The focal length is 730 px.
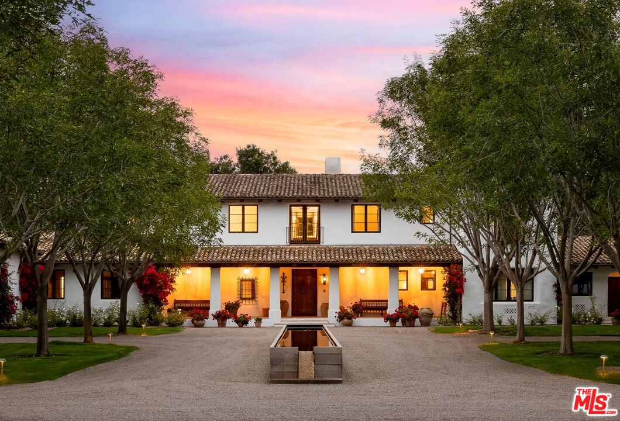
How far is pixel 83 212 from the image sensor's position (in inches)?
690

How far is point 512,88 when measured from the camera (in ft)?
58.4

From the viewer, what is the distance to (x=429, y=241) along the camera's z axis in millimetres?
29797

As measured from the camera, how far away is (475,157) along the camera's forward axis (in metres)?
19.5

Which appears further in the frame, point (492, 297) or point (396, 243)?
point (396, 243)

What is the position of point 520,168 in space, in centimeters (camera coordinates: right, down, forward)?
(522, -105, 1814)

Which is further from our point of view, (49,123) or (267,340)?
(267,340)

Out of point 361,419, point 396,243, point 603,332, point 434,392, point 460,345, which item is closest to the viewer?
point 361,419

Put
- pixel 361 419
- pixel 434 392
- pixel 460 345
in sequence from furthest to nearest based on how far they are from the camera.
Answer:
pixel 460 345 → pixel 434 392 → pixel 361 419

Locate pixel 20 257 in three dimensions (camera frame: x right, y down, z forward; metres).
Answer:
(-14.21, 2.31, 35.94)

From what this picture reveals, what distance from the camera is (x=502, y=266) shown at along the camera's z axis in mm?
26531

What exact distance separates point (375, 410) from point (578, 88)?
368 inches

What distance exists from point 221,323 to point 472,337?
12948 mm

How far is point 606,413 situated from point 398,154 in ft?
60.4

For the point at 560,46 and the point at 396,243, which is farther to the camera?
the point at 396,243

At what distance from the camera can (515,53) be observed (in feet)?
61.6

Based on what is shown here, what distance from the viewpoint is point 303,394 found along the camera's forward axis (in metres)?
15.7

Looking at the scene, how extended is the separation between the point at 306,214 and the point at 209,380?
70.4 feet

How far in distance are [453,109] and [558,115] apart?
5.68m

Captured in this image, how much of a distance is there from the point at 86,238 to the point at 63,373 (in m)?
5.94

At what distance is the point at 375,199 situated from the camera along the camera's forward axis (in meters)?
33.8

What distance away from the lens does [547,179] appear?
1856 centimetres

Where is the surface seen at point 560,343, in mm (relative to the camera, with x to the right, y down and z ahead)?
(8794, 4680, 25719)
